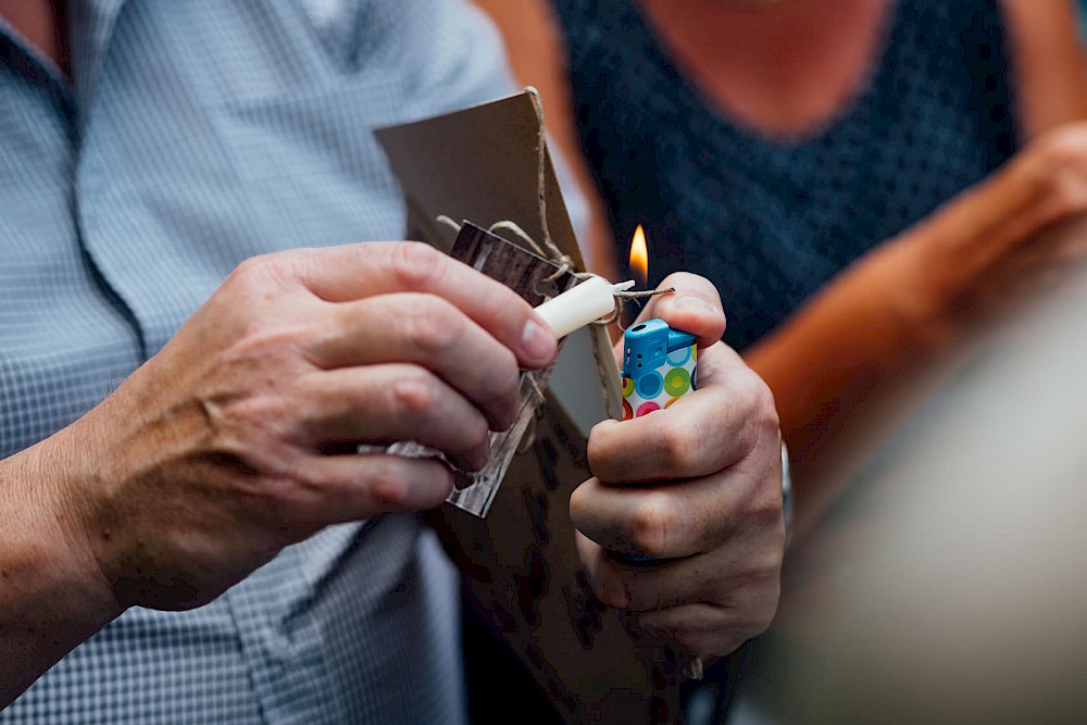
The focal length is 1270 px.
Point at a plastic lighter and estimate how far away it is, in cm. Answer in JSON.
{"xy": [656, 367], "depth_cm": 37.6}
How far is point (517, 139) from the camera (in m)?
0.380
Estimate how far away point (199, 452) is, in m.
0.353
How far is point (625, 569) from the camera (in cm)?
40.5
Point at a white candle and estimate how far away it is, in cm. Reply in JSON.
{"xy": [581, 304], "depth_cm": 36.9}
